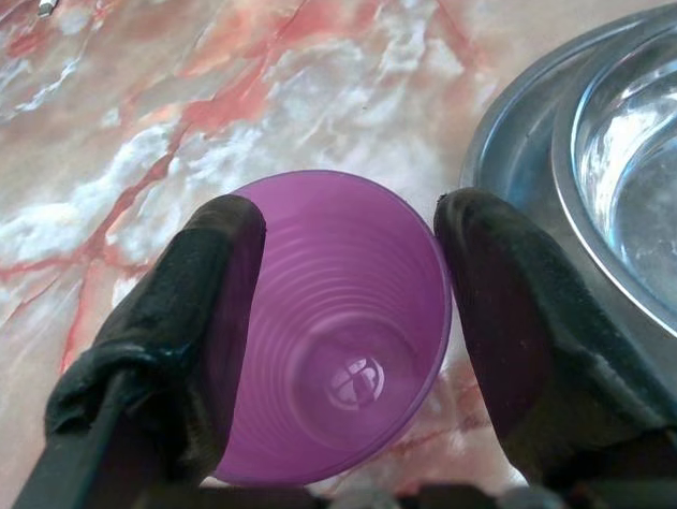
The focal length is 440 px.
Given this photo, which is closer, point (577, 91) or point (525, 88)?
point (577, 91)

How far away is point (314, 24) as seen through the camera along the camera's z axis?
314mm

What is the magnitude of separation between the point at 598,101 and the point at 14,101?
17.00 inches

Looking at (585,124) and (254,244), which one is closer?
(254,244)

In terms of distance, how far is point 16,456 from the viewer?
0.194 m

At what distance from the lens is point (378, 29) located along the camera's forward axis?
0.289 m

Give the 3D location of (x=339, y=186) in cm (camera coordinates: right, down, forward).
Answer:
(0.0, -2.0, 12.6)

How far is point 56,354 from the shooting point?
217 mm

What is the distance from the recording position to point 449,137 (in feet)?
0.732

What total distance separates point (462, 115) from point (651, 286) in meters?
0.121

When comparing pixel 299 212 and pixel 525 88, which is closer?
pixel 299 212

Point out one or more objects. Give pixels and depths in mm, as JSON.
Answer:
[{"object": "cup", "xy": [332, 367], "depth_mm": 161}]

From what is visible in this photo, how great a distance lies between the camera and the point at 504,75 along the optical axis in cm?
23.7

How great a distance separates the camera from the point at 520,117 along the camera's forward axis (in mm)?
189

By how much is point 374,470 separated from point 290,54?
10.42 inches

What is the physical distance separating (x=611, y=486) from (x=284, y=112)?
0.832ft

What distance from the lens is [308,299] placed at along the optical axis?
0.520ft

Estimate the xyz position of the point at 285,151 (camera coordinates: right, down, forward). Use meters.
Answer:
(-0.031, -0.059, 0.249)
